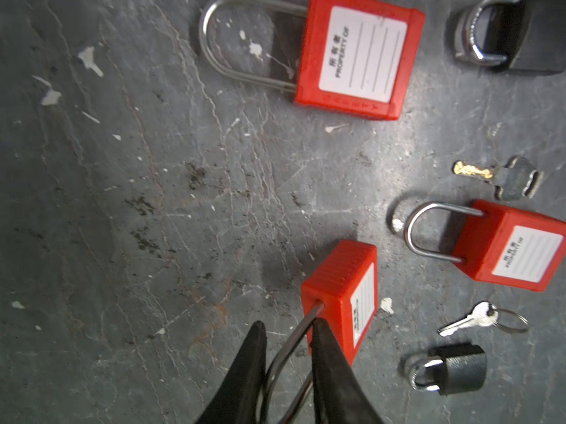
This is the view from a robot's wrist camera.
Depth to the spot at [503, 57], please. 10.4 centimeters
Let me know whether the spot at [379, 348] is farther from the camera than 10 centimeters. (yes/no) Yes
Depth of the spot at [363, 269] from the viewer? 11.2 centimeters
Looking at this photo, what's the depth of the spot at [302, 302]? 10.9 centimeters
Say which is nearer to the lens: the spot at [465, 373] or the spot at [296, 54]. The spot at [296, 54]
